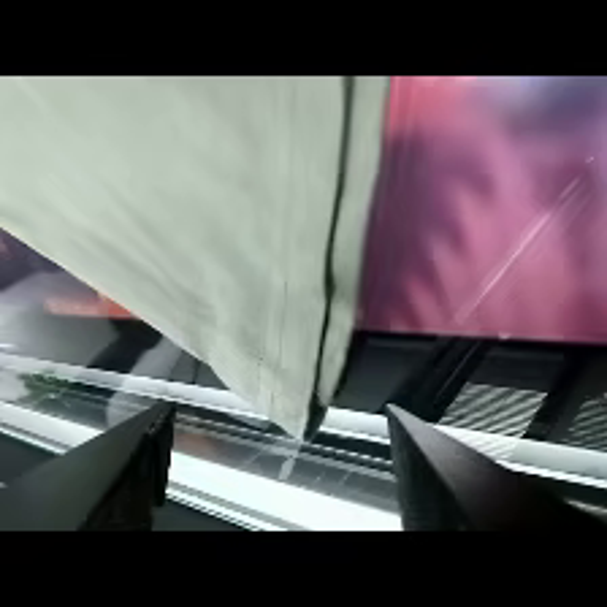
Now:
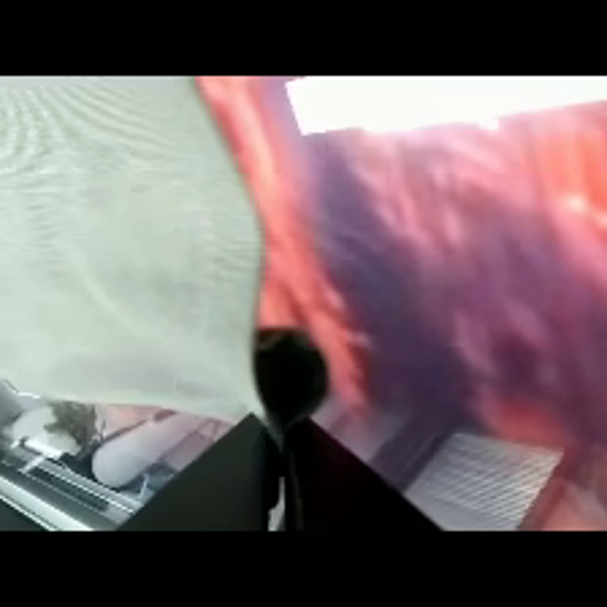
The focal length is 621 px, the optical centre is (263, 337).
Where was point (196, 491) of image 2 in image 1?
on the gripper
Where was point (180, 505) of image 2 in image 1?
on the gripper
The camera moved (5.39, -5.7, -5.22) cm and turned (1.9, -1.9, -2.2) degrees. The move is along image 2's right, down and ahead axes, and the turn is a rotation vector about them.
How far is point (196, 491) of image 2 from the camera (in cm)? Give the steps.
Same point in image 1: it moves with the camera, so can't triangulate
Depth: about 13.8 cm
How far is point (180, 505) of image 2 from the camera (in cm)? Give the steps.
Same point in image 1: it moves with the camera, so can't triangulate
Depth: about 13.2 cm
